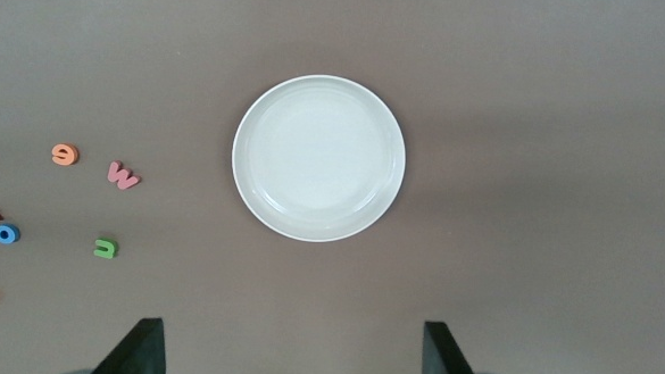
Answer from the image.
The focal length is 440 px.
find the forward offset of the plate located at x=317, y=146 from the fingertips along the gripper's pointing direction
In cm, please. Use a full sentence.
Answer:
Only counting the approach direction, the plate located at x=317, y=146 is forward of the fingertip plane by 36.3 cm.
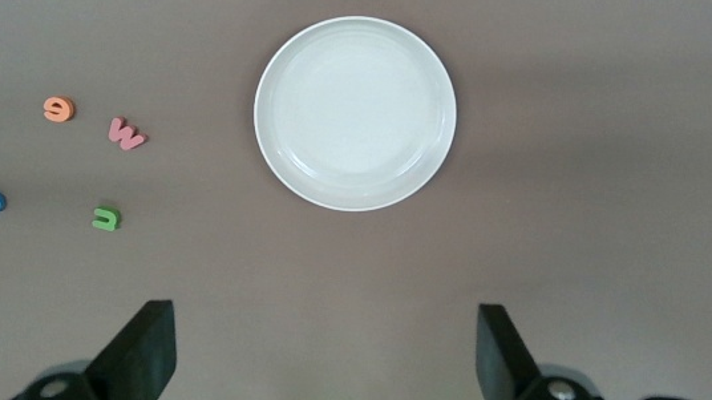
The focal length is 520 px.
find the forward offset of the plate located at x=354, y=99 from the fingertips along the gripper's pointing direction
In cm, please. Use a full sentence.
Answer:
Only counting the approach direction, the plate located at x=354, y=99 is forward of the fingertip plane by 36.4 cm.
